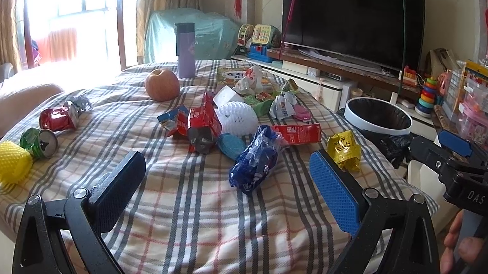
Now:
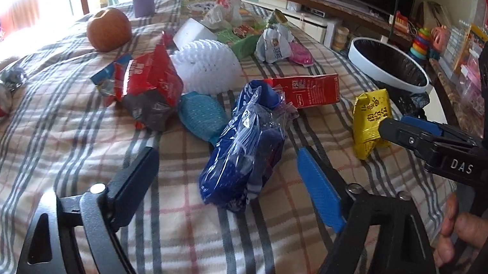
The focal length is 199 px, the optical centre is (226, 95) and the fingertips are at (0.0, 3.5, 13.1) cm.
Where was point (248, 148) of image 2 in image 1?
[256, 155]
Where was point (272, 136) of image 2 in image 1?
[269, 150]
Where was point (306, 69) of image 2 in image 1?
[305, 123]
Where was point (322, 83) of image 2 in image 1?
[308, 129]
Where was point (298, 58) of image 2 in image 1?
[300, 116]
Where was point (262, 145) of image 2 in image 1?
[263, 154]
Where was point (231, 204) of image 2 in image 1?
[245, 186]
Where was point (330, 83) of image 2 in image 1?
[314, 129]
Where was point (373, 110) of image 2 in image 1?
[341, 144]
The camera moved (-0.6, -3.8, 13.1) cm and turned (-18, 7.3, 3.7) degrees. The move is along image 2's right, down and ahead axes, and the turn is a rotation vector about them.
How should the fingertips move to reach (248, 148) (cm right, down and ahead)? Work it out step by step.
Same point in image 1: (256, 155)
Lens distortion: small
Without the rotation = (256, 155) rotated by (18, -7.3, -3.7) degrees = (231, 89)
Shift in y = 89 - 148 = -59 px
Pixels from centre = 89 - 95 = -6 px
Depth = (focal length * move down - pixels from centre * move ahead) / shift = (199 * (-3.8) - (-6) * 13.1) / (-59) = (-756.2 - (-78.6)) / (-59) = -677.6 / (-59) = 11.5 cm
Right of the camera = (x - centre x) * depth / focal length = (248 - 226) * 11.5 / 199 = 1.3 cm
Down from the camera = (y - centre y) * depth / focal length = (148 - 95) * 11.5 / 199 = 3.1 cm
From the fingertips = (right, down, depth) - fingertips = (1.3, 3.1, 11.5) - (0.0, 3.5, 13.1) = (1.3, -0.4, -1.6) cm
Between the fingers? yes
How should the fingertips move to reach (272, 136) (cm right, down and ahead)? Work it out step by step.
Same point in image 1: (269, 150)
Lens distortion: small
Without the rotation = (269, 150) rotated by (18, -7.3, -3.7) degrees = (243, 84)
Shift in y = 84 - 136 = -52 px
Pixels from centre = 84 - 95 = -11 px
Depth = (focal length * move down - pixels from centre * move ahead) / shift = (199 * (-3.8) - (-11) * 13.1) / (-52) = (-756.2 - (-144.1)) / (-52) = -612.1 / (-52) = 11.8 cm
Right of the camera: about 2.9 cm
Down from the camera: about 2.5 cm
From the fingertips = (right, down, depth) - fingertips = (2.9, 2.5, 11.8) - (0.0, 3.5, 13.1) = (2.9, -1.0, -1.3) cm
Between the fingers? maybe
